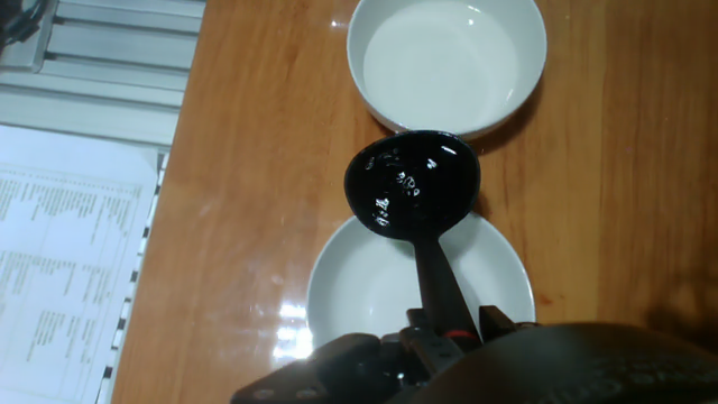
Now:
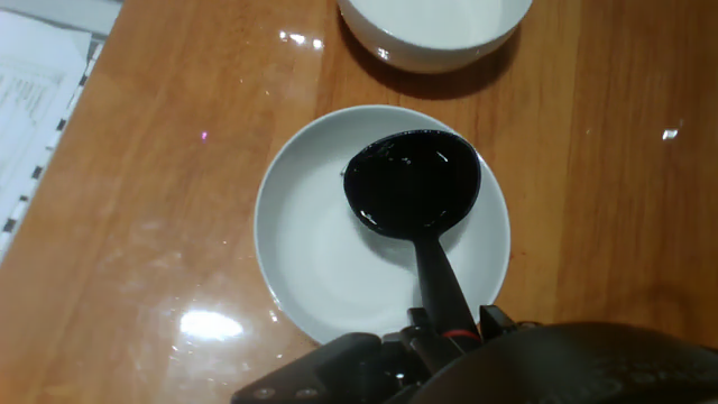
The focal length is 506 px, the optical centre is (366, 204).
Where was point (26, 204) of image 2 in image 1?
[130, 305]
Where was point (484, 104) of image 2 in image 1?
[510, 157]
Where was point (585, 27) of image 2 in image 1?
[609, 57]
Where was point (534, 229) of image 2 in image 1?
[570, 274]
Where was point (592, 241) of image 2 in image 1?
[630, 280]
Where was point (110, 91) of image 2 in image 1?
[181, 197]
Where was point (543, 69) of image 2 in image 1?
[568, 109]
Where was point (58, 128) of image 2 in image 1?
[144, 235]
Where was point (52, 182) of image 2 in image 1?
[146, 285]
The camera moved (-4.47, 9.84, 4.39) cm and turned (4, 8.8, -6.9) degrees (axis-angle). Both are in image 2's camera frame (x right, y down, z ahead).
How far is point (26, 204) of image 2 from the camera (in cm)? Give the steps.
Same point in image 1: (130, 305)
Lens distortion: small
Corrected for the turn = (130, 305) rotated by (-4, -8.8, 6.9) degrees = (8, 316)
Shift in y = 316 - 204 = 112 px
Pixels from centre = 316 - 204 = 112 px
Depth = (focal length * move down - pixels from centre * move ahead) / shift = (506 * 9.84 - 112 * 4.39) / 112 = (4979.04 - 491.68) / 112 = 4487.36 / 112 = 40.1 cm
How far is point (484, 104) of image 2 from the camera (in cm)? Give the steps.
Same point in image 1: (510, 157)
Lens distortion: small
Corrected for the turn = (510, 157) rotated by (-4, -8.8, 6.9) degrees = (431, 206)
Shift in y = 206 - 104 = 102 px
Pixels from centre = 206 - 204 = 2 px
Depth = (focal length * move down - pixels from centre * move ahead) / shift = (506 * 9.84 - 2 * 4.39) / 102 = (4979.04 - 8.78) / 102 = 4970.26 / 102 = 48.7 cm
